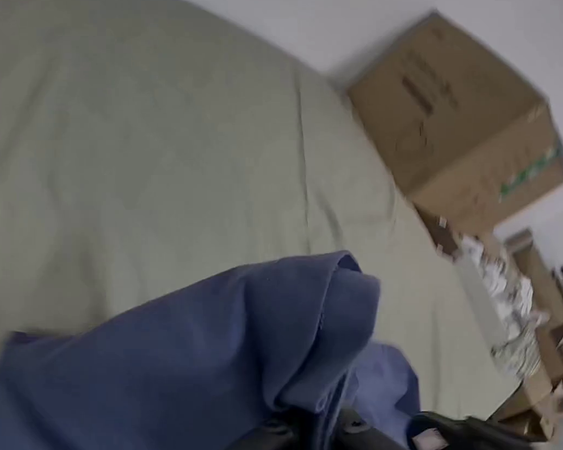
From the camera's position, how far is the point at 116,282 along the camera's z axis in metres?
0.229

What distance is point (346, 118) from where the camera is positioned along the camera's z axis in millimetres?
897

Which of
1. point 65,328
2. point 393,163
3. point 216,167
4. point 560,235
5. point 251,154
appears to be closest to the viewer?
point 65,328

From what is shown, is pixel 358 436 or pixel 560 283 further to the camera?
pixel 560 283

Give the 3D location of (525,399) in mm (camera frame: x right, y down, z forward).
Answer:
(966, 656, 819)

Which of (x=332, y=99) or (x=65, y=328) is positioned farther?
(x=332, y=99)

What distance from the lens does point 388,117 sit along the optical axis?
94.8 cm

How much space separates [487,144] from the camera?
26.24 inches

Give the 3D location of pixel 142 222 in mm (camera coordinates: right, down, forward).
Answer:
(-132, -7, 279)

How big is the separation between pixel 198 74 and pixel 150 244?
38.3cm

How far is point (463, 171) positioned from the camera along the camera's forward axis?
74.7cm

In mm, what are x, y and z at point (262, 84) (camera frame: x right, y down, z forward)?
(-48, -318, 661)

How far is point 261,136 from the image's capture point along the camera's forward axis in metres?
0.508

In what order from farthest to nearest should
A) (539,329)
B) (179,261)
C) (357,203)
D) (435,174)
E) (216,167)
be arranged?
(539,329)
(435,174)
(357,203)
(216,167)
(179,261)

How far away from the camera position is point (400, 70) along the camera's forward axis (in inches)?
37.84

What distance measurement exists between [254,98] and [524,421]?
148.9 cm

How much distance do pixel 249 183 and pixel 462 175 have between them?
646 millimetres

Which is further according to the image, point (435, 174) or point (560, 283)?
point (560, 283)

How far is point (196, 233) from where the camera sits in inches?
12.16

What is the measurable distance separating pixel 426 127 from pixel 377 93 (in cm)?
27.7

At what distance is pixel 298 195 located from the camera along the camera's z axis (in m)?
0.467

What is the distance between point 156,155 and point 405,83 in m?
0.895

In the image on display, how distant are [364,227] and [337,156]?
0.196m
